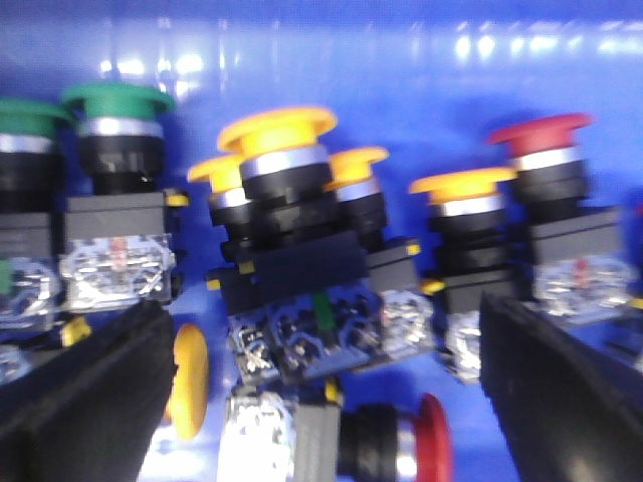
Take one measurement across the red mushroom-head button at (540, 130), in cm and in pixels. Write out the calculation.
True span ≈ 1.2 cm
Endpoints: (538, 119), (544, 150)
Span in the image = √((544 − 538)² + (150 − 119)²) = 32 px
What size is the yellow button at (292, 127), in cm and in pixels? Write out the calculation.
True span ≈ 3.7 cm
Endpoints: (218, 143), (335, 118)
Span in the image = √((335 − 218)² + (143 − 118)²) = 120 px
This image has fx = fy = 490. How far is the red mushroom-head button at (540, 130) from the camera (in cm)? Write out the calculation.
Distance = focal length × true span / span in the image = 490 × 1.2 / 32 = 18.4 cm
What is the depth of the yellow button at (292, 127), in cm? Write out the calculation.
Distance = focal length × true span / span in the image = 490 × 3.7 / 120 = 15.1 cm
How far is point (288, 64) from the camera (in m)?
0.21
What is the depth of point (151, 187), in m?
0.17
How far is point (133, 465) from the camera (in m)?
0.09
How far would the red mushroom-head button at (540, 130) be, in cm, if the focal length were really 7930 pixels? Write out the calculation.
Distance = focal length × true span / span in the image = 7930 × 1.2 / 32 = 297.4 cm
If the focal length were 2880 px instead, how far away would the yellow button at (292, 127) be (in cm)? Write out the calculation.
Distance = focal length × true span / span in the image = 2880 × 3.7 / 120 = 88.8 cm
